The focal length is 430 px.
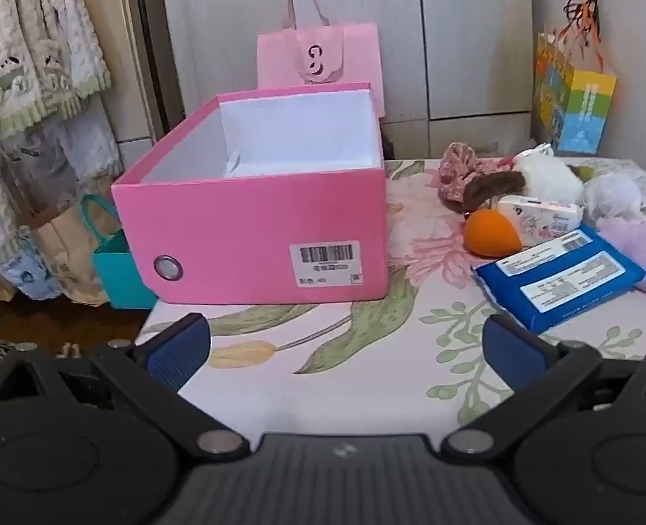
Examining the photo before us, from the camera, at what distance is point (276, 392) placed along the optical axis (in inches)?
10.43

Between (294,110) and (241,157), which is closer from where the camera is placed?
(294,110)

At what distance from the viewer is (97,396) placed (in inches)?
3.41

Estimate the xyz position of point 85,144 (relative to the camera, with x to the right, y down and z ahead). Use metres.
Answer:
(-0.760, -0.355, 1.174)

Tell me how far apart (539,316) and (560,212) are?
119 mm

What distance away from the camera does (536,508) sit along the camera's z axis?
0.05m

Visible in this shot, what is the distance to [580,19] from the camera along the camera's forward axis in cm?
69.0

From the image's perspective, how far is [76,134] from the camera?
45.05 inches

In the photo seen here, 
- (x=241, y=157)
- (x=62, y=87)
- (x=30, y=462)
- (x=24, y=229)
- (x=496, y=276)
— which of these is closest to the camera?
(x=30, y=462)

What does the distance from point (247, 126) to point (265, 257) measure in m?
0.29

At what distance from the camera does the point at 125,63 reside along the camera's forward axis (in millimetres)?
1134

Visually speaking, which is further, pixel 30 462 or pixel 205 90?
pixel 205 90

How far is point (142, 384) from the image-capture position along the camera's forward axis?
0.08 m

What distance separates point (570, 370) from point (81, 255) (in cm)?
127.3

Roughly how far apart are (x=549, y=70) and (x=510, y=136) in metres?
0.39

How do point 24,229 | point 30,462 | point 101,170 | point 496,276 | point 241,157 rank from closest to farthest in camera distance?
point 30,462
point 496,276
point 241,157
point 24,229
point 101,170

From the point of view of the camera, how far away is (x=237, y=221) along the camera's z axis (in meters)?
0.29

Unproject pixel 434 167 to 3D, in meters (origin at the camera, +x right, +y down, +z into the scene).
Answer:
(0.143, -0.121, 0.525)

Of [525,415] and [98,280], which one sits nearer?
[525,415]

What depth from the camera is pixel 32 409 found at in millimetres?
63

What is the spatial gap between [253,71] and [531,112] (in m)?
0.85

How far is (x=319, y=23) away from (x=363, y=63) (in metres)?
0.19

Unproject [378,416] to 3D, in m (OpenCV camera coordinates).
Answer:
(0.032, 0.092, 0.241)
